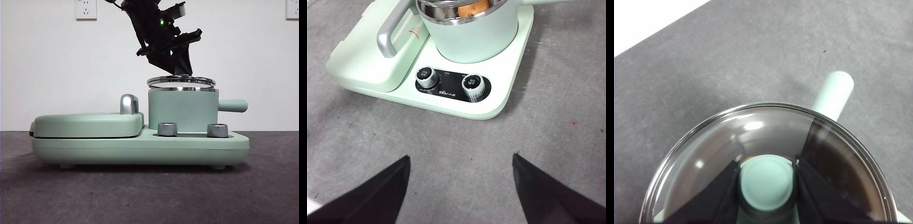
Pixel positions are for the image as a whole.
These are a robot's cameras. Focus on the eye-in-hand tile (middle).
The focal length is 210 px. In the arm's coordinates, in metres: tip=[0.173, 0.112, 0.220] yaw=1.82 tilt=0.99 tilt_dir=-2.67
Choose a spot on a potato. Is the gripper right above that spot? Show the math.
Potato: at (470, 7)
Going straight down, the gripper lands at: (508, 212)
Gap right in the picture: about -0.001 m
Gap up in the picture: about 0.228 m
Picture right, in the arm's axes = (cos(yaw), sin(yaw)) = (cos(1.82), sin(1.82)) = (-0.247, 0.969)
Picture up, in the arm's axes = (-sin(yaw), cos(yaw)) = (-0.969, -0.247)
Move = gap right * picture right + gap up * picture up = -0.001 * (-0.247, 0.969) + 0.228 * (-0.969, -0.247) = (-0.221, -0.057) m
Goal = tip + move = (0.173, 0.112) + (-0.221, -0.057) = (-0.048, 0.055) m
Distance to move = sqrt((-0.221)^2 + (-0.057)^2) = 0.228 m
Lined up (within 0.02 m)? 0.228 >= 0.02, so no
